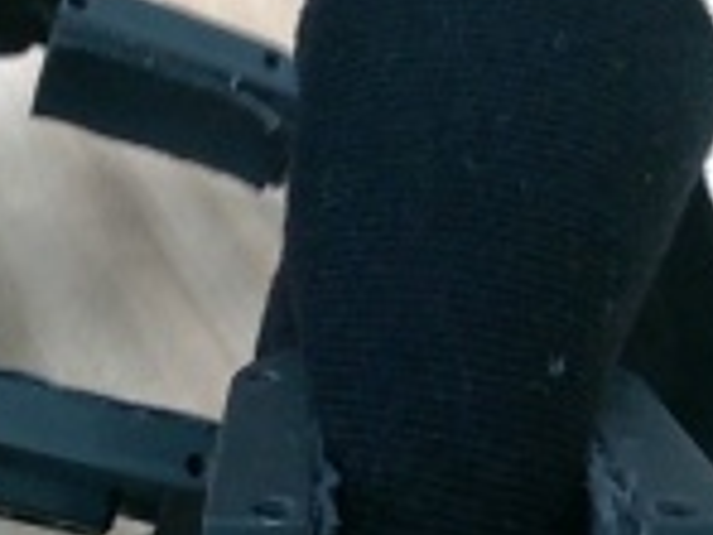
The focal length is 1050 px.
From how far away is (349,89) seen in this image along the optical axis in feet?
0.27

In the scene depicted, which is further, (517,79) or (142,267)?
(142,267)

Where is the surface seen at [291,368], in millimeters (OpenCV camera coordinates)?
(-6, 10, 103)

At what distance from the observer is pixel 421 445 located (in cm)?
7.9

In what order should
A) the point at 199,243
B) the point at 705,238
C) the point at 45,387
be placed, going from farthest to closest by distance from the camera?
the point at 199,243 → the point at 705,238 → the point at 45,387

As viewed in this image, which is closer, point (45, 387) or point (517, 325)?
point (517, 325)

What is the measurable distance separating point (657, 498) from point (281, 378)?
0.04 meters

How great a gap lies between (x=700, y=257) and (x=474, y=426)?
0.07 metres

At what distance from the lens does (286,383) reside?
0.326ft

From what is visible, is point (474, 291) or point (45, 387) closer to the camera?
point (474, 291)

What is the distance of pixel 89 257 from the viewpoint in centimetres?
18.8

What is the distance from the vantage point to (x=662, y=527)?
7.1 cm

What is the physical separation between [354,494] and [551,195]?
0.03 meters

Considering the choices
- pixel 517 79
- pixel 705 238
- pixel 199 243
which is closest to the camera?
pixel 517 79

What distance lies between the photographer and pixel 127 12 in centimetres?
14.2

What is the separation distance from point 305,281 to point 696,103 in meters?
0.03

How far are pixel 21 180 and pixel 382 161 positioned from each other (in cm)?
14.0

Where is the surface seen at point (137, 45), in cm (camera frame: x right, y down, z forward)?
(-2.9, -2.9, 14.2)

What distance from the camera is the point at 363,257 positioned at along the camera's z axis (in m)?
0.08

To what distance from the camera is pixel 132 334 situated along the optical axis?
176 mm

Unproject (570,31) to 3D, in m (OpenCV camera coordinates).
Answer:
(0.016, -0.017, 0.078)

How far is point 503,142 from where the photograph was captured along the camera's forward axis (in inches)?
3.08
